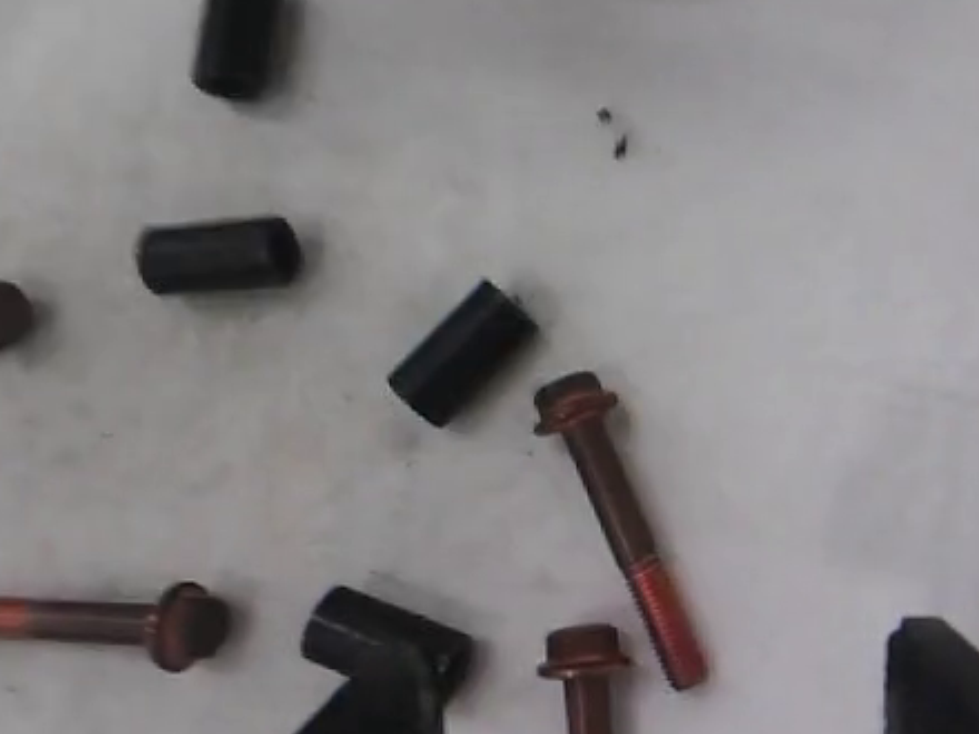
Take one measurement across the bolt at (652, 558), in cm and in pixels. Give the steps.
Actual size: about 7.0 cm
Endpoints: (558, 381), (706, 660)
Size in the image = sqrt((706 - 558)^2 + (660 - 381)^2) = 316 px
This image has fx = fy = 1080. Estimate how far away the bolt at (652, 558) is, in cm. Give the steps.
Distance from the camera = focal length * actual size / size in the image = 1080 * 7.0 / 316 = 23.9 cm
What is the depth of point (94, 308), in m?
0.28
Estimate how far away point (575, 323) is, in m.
0.26
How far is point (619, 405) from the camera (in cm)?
25.2
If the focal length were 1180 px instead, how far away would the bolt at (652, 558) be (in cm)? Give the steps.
Distance from the camera = focal length * actual size / size in the image = 1180 * 7.0 / 316 = 26.1 cm
